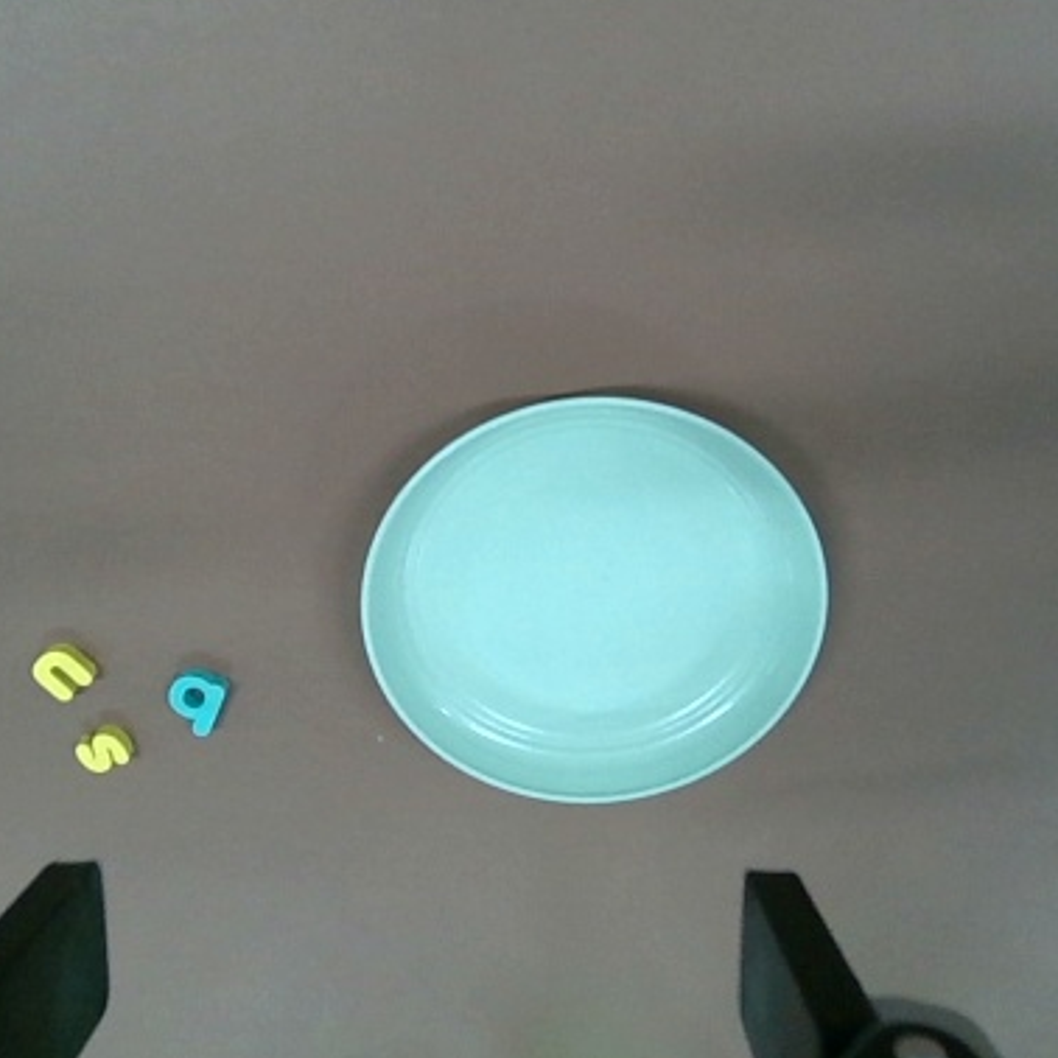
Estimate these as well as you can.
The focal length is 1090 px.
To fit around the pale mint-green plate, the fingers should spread 0.197 metres.
